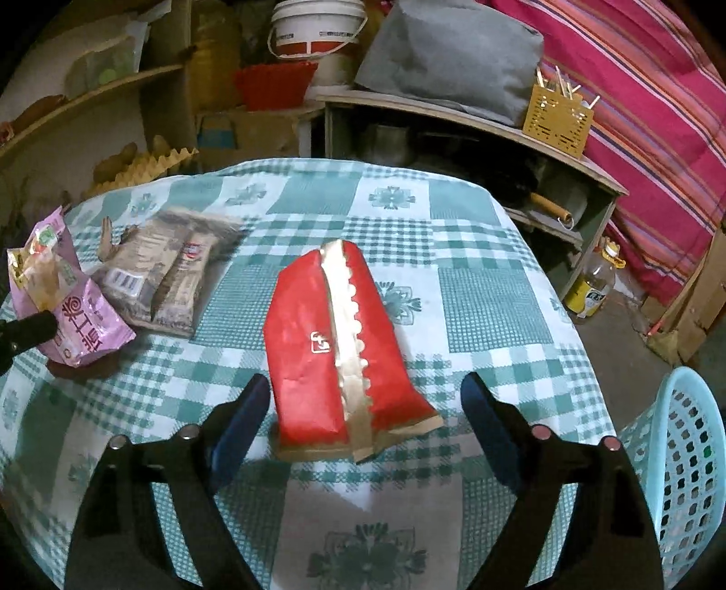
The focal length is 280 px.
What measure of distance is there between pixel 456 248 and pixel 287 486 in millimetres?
211

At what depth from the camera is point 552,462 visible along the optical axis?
2.12 inches

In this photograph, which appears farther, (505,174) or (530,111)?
(505,174)

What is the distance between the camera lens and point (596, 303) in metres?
0.75

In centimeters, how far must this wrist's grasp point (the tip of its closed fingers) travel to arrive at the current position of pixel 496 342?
8.9

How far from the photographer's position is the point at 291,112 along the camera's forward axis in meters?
0.51

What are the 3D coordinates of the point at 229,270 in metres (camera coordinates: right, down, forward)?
(-0.102, -0.021, 0.194)

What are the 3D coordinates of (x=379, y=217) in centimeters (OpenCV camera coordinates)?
(1.4, -7.6, 25.6)

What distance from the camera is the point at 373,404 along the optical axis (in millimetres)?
106

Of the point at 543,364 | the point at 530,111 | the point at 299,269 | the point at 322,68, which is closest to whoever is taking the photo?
the point at 299,269

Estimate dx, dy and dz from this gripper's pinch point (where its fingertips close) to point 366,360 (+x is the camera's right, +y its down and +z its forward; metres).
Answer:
(0.000, -0.012, -0.020)

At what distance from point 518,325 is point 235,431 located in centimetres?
17.7

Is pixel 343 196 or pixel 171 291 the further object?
pixel 343 196

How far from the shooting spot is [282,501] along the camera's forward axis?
96mm

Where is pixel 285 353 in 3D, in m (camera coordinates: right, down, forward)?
(-0.033, 0.023, 0.113)

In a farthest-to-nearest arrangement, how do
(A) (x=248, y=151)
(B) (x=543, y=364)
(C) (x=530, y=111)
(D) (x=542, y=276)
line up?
(A) (x=248, y=151) → (C) (x=530, y=111) → (D) (x=542, y=276) → (B) (x=543, y=364)

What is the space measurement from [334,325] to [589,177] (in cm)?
73.2

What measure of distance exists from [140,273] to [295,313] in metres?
0.14

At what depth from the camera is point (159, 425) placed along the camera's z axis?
0.11 metres

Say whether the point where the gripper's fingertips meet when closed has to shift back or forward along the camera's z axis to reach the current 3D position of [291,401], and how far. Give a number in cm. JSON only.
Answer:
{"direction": "back", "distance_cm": 2.4}

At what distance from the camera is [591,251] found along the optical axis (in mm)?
538

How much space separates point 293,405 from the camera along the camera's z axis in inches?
4.13

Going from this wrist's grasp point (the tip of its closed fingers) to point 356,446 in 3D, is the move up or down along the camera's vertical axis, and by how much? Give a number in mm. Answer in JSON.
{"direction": "down", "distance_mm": 26}

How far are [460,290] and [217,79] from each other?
0.86 meters

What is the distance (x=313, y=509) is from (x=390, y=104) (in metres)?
0.66

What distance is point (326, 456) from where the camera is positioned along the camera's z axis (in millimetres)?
110

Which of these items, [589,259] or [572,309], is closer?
[589,259]
